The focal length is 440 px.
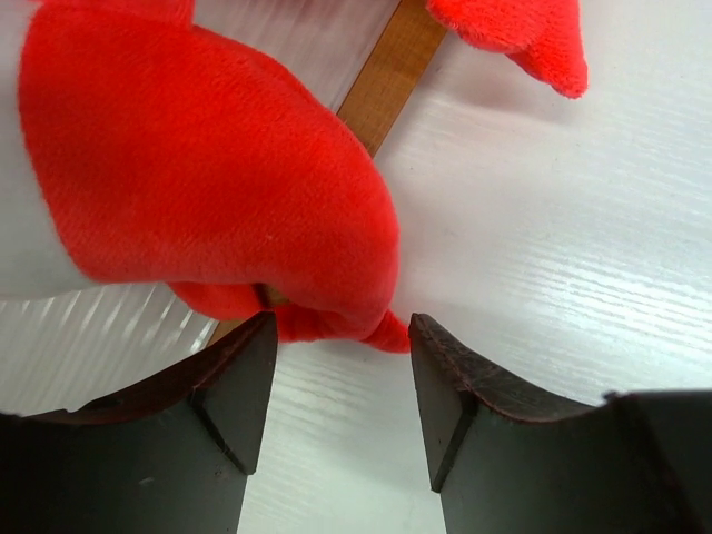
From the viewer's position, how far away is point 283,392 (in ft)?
0.64

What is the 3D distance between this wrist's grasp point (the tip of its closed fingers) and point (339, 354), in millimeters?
46

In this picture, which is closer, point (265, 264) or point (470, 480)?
point (470, 480)

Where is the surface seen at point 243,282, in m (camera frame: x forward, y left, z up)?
(0.122, 0.032, -0.002)

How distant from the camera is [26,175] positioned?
0.303 feet

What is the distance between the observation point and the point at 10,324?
21.1 centimetres

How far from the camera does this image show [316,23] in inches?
7.02

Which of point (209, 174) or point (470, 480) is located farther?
point (209, 174)

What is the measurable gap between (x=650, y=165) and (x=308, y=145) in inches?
5.51

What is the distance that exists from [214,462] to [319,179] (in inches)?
2.67

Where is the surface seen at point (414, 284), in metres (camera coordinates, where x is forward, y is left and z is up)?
(0.184, -0.023, -0.005)

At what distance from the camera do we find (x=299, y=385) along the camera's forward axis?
7.66 inches

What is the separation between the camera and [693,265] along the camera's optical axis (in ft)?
0.55

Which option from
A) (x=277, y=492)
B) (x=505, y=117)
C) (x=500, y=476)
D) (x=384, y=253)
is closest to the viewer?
(x=500, y=476)

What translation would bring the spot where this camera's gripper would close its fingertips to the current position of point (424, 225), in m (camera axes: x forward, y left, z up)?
(0.032, -0.033, 0.036)

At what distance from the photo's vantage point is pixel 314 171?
0.10 m

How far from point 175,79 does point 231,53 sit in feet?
0.05

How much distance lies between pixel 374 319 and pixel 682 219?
0.414 feet

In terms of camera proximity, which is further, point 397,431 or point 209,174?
point 397,431

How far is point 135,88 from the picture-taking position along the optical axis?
0.303 feet

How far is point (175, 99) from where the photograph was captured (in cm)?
9.4

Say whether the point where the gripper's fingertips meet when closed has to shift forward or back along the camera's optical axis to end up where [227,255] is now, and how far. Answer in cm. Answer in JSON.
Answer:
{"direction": "back", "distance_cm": 4.0}

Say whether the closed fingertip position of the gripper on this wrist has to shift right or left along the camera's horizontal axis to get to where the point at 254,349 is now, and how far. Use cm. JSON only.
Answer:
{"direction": "left", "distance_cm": 2.4}

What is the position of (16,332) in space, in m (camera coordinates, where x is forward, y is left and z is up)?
(0.211, 0.168, -0.029)

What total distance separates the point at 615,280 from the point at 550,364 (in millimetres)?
42

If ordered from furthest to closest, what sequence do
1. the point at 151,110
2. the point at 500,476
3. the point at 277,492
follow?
1. the point at 277,492
2. the point at 151,110
3. the point at 500,476
